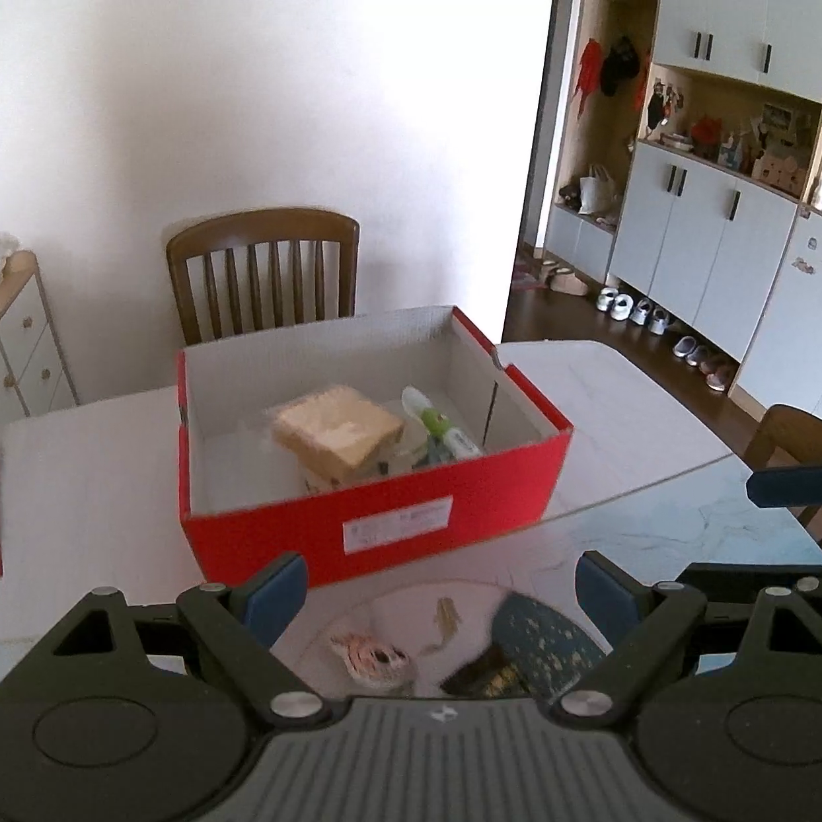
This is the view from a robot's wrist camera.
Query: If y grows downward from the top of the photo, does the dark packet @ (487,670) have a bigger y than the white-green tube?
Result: Yes.
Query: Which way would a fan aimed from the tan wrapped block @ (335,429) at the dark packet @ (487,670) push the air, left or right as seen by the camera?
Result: Right.
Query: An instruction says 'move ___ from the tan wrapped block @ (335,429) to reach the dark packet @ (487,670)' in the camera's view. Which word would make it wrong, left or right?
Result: Left.
